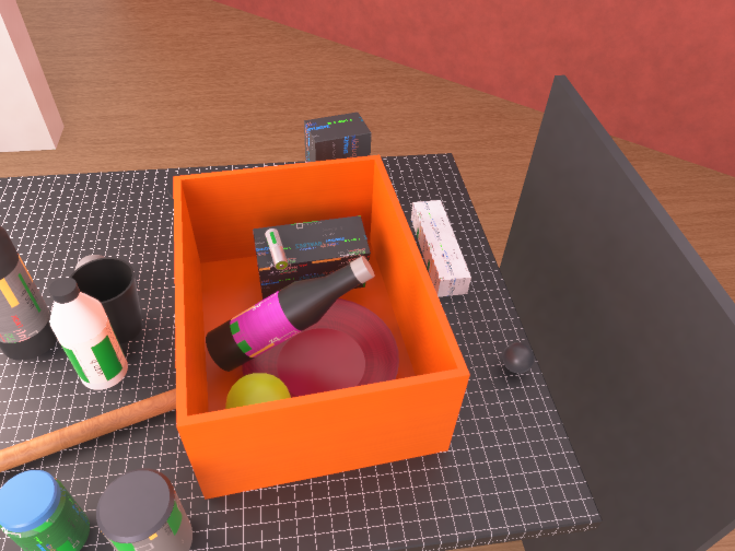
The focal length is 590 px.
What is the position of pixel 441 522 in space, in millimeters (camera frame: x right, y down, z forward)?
(85, 286, 687)

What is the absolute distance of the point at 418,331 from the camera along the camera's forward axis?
771mm

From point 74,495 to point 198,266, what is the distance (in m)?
0.359

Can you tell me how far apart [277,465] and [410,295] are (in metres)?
0.271

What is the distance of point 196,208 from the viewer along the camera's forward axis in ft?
2.862

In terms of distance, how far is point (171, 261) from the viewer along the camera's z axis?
0.956 metres

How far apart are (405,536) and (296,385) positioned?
237 mm

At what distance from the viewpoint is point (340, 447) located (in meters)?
0.678

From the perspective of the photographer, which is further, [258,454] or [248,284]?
[248,284]

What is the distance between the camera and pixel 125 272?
0.825 m

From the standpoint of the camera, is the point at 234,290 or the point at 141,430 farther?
the point at 234,290

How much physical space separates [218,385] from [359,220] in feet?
1.011

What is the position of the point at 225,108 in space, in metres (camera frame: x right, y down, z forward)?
(-0.669, -0.787, 2.796)

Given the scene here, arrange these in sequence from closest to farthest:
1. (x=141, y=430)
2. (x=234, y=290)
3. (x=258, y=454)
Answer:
(x=258, y=454) → (x=141, y=430) → (x=234, y=290)

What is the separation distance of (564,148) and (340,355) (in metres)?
0.592

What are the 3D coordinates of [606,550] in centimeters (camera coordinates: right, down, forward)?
(42.6, 49.1, 105.9)

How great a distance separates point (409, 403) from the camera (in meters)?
0.641

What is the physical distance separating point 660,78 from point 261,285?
2303mm

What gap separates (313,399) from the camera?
59.8 cm

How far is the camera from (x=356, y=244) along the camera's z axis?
0.855m

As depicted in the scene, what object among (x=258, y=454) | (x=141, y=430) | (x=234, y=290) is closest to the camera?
(x=258, y=454)

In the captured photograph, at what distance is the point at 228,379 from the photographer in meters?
0.804
